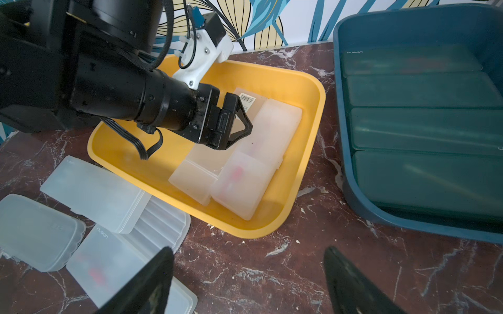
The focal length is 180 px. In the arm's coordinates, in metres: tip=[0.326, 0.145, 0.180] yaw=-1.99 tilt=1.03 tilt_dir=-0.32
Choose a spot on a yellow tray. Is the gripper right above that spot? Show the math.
Yellow tray: at (294, 87)
Spot straight below the gripper: (269, 266)
Offset right in the image ≈ 0.060 m
Offset up in the image ≈ 0.238 m
Image right, in the arm's axes = (cos(yaw), sin(yaw)) = (cos(-1.99), sin(-1.99)) = (-0.407, -0.913)
Image up, in the arm's axes = (-sin(yaw), cos(yaw)) = (0.913, -0.407)
Move = offset right × image right + offset up × image up = 0.060 × (-0.407, -0.913) + 0.238 × (0.913, -0.407) = (0.193, -0.152) m
Target = tip + move = (0.326, 0.145) + (0.193, -0.152) = (0.519, -0.007) m
Distance to move = √(0.193² + (-0.152)²) = 0.246 m
Lined up (within 0.02 m)? 0.246 ≥ 0.02, so no
